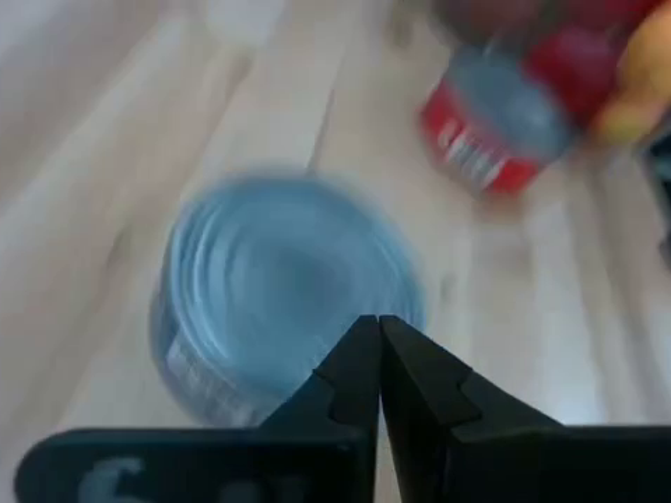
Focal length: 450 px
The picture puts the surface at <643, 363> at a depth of 0.241 metres.
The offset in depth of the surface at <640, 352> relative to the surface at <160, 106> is 0.052 metres.
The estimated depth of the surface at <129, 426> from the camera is 0.127 metres.
